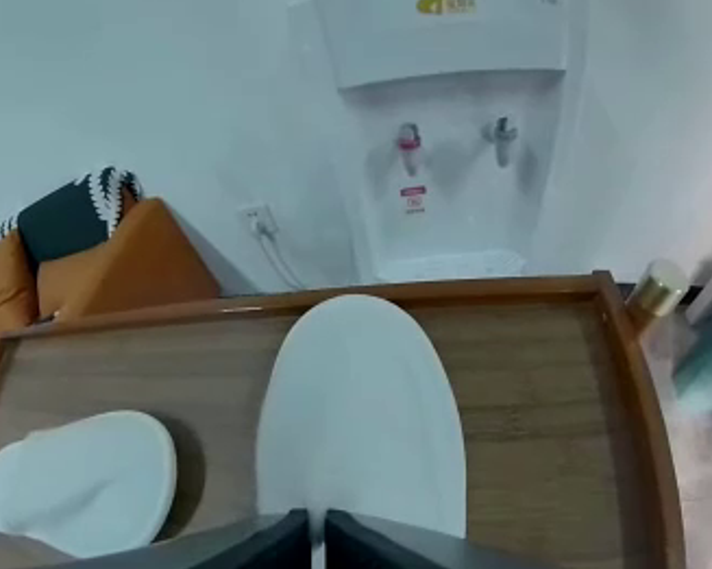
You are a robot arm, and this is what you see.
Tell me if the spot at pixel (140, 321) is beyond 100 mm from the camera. yes
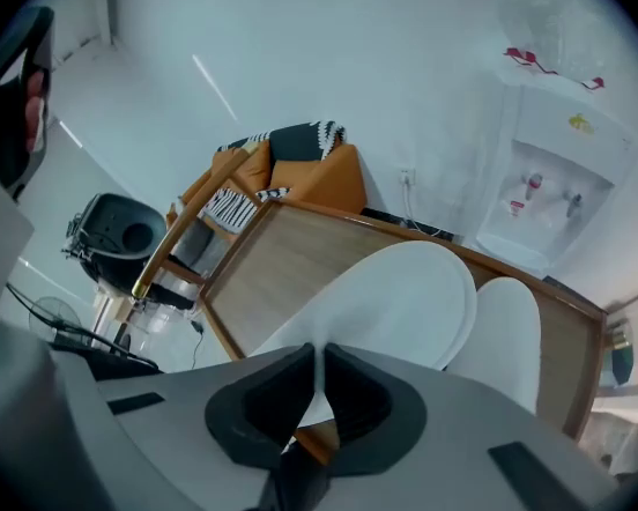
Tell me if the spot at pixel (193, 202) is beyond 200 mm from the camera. yes
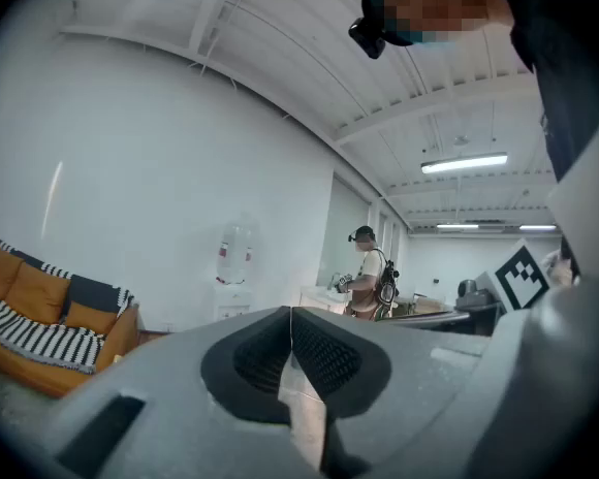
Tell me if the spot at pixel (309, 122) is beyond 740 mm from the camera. yes
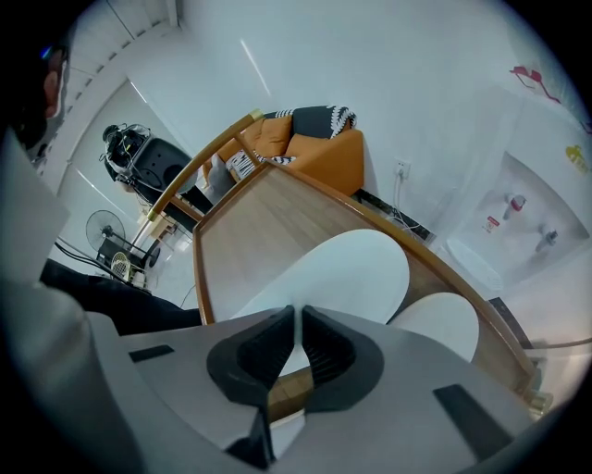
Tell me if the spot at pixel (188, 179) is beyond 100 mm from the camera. yes
